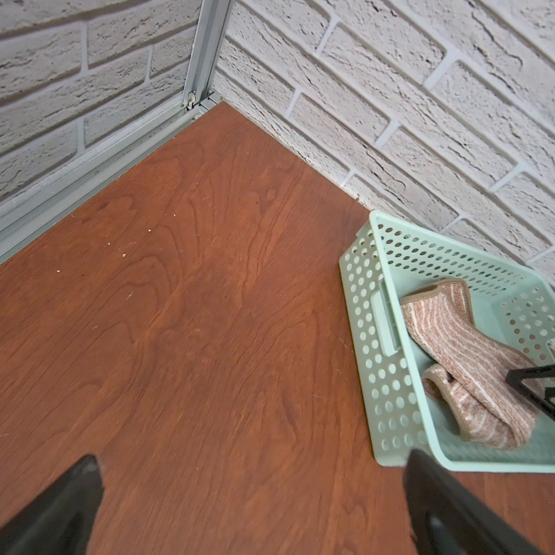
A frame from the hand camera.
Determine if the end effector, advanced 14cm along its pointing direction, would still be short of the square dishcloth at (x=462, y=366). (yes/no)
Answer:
yes
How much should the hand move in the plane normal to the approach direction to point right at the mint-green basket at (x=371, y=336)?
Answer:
It's 0.123m right and 0.110m down.
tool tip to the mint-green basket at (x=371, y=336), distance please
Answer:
0.267m from the fingertips.
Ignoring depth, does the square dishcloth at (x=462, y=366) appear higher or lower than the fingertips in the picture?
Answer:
In the picture, the square dishcloth at (x=462, y=366) appears higher than the fingertips.
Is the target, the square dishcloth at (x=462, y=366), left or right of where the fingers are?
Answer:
The answer is right.
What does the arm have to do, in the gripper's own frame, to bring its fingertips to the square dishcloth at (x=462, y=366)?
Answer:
You'd move 0.241m right, 0.157m down and 0.220m forward.
